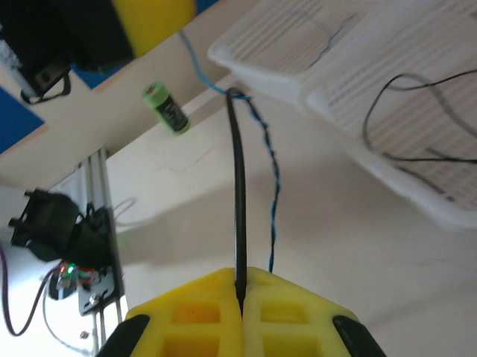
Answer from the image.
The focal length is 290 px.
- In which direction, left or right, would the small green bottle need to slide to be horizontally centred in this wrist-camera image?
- Right.
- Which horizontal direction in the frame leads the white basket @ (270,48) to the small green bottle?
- Left.
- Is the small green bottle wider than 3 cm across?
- Yes.
